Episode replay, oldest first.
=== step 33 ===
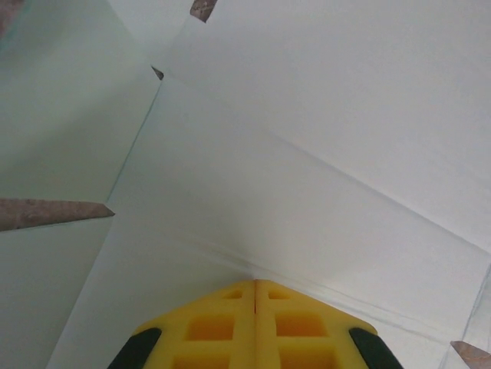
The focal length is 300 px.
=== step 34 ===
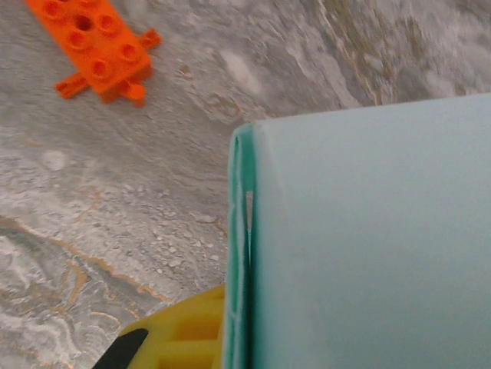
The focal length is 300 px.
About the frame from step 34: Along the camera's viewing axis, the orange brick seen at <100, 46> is 144 mm out.
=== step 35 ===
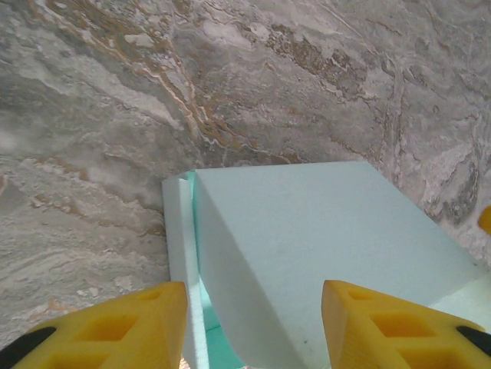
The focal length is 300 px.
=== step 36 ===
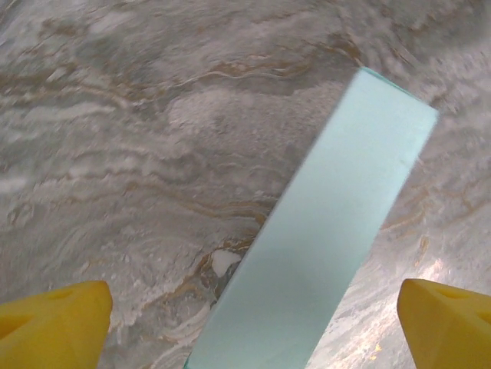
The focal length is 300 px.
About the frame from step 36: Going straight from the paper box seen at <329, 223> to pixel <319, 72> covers 163 mm.
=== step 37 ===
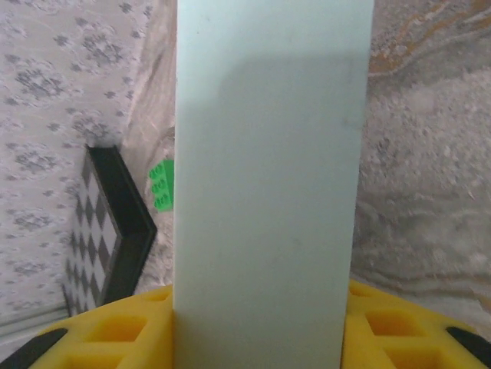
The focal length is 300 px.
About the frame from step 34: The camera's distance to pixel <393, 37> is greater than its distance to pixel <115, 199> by 53 mm.
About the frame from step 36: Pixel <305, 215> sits 129 mm from the camera.
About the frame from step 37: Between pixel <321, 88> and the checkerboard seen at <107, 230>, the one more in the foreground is pixel <321, 88>.
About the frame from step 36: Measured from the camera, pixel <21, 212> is 229 mm away.
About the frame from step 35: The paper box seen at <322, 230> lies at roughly 152 mm from the camera.
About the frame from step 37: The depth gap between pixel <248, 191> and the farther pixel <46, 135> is 348 mm.
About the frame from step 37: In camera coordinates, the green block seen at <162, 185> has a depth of 302 mm.
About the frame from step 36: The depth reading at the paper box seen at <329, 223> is 128 mm.
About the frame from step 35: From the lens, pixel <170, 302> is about 77 mm away.
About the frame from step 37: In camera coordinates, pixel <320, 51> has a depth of 60 mm.
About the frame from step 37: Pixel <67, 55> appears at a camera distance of 367 mm.
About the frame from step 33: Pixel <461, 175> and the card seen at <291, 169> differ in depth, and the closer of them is the card seen at <291, 169>.
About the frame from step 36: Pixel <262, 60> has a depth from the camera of 248 mm.
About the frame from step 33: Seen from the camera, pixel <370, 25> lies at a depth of 100 mm.
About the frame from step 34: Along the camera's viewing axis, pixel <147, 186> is 166 mm out.
